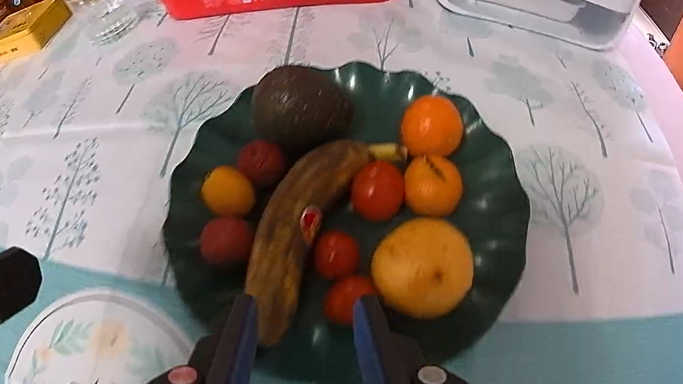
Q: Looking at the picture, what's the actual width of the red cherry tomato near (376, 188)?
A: 3.2 cm
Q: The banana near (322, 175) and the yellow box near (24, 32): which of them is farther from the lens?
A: The yellow box
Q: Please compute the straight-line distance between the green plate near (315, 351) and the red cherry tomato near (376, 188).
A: 10.2 cm
